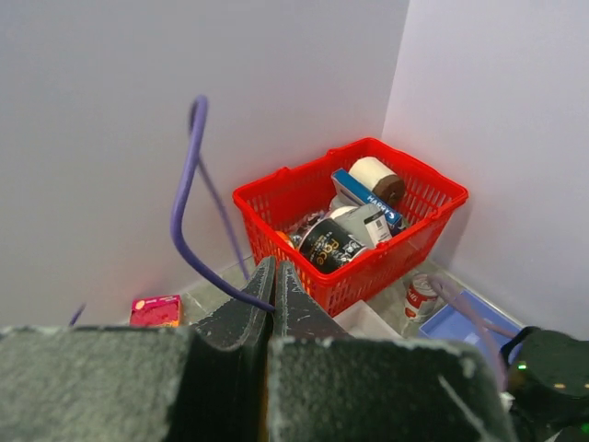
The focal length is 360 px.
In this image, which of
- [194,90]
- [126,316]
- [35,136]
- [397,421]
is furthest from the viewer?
[126,316]

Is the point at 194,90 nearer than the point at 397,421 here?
No

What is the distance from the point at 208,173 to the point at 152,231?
0.530 ft

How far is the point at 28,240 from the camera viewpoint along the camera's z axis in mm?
574

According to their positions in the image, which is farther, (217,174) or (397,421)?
(217,174)

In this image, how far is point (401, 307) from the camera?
85.8 cm

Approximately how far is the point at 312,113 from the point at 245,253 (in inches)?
15.51

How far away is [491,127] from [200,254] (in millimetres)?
698

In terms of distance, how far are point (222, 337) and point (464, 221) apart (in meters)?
0.93

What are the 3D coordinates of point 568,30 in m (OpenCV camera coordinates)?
(0.459, -0.321, 0.596)

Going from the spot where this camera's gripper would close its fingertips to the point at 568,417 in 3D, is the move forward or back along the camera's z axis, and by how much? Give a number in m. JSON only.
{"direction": "forward", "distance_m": 0.165}

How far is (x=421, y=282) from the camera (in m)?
0.79

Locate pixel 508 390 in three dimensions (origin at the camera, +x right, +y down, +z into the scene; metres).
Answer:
(0.195, 0.152, 0.323)

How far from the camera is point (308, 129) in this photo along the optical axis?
0.83 meters

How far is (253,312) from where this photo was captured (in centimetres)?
9.2

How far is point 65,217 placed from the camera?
1.942 ft

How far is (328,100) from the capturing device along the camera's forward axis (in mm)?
816

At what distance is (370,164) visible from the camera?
0.91 metres

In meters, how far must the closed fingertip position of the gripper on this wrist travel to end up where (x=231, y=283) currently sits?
0.78

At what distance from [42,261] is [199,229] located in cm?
29.4

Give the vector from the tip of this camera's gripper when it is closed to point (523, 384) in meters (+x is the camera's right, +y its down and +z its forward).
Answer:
(0.200, 0.118, 0.151)

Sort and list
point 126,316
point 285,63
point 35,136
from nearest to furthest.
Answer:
point 35,136 < point 285,63 < point 126,316

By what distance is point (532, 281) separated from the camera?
80.4cm

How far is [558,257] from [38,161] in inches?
37.93

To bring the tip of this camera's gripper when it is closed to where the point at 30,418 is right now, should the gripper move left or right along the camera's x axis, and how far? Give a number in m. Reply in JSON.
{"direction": "left", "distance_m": 0.016}

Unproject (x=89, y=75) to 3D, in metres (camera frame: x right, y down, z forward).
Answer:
(-0.287, -0.207, 0.502)
